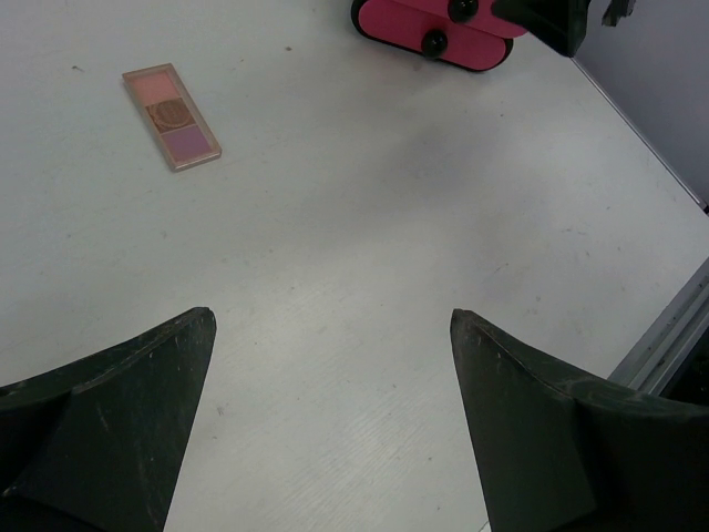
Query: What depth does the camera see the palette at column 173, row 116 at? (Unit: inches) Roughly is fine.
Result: 16
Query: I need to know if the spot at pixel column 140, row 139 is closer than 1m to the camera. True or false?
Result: true
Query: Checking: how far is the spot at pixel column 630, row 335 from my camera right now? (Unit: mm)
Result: 470
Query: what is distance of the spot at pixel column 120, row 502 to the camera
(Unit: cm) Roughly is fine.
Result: 9
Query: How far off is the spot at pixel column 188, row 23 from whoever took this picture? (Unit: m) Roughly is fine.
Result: 0.44
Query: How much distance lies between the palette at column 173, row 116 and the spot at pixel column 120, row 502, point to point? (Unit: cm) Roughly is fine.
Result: 37
